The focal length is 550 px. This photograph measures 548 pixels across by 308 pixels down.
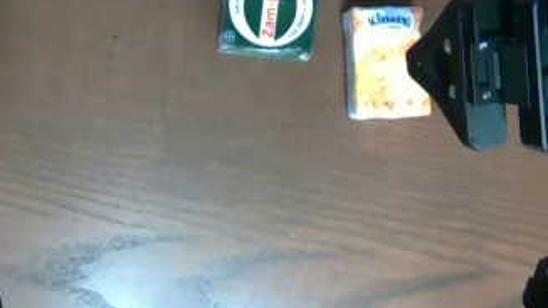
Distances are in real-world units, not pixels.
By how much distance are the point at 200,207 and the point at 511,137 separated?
232 mm

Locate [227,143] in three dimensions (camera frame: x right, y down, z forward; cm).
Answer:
(-3.2, -0.8, 37.7)

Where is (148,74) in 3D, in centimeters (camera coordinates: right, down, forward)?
(-8.6, -5.4, 36.8)

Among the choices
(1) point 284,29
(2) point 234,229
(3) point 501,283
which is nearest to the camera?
(1) point 284,29

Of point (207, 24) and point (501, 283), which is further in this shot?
point (501, 283)

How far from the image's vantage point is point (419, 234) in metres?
0.40

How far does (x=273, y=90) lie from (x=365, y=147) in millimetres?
77

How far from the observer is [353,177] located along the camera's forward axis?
0.39 meters

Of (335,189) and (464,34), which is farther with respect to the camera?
(335,189)

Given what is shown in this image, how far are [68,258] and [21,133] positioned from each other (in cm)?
8.9

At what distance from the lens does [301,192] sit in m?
0.39

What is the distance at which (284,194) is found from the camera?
15.08 inches

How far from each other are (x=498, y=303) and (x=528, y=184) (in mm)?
88

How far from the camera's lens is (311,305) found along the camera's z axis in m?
0.39

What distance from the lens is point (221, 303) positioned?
1.248ft

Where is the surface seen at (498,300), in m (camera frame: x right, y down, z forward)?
(0.159, 0.103, 0.405)

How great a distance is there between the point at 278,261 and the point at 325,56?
5.74 inches

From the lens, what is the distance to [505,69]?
8.98 inches

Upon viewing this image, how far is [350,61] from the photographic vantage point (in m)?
0.36

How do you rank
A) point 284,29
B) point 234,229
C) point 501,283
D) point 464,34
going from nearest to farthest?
point 464,34 → point 284,29 → point 234,229 → point 501,283

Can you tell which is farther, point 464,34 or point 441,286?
point 441,286

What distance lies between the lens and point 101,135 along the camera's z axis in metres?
0.37

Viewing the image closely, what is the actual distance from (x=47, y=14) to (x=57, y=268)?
0.559 ft
